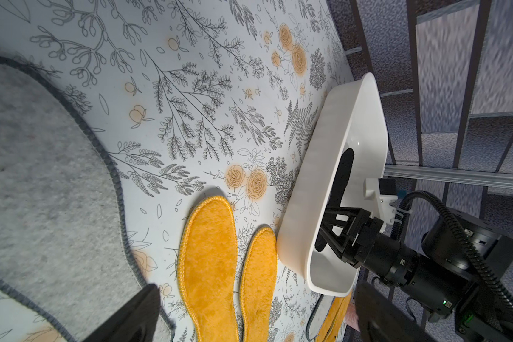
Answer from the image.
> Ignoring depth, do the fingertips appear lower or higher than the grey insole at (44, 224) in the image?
lower
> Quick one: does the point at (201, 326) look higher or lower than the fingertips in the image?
lower
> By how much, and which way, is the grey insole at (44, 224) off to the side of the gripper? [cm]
left: 13.5
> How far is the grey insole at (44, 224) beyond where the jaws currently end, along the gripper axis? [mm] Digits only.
40
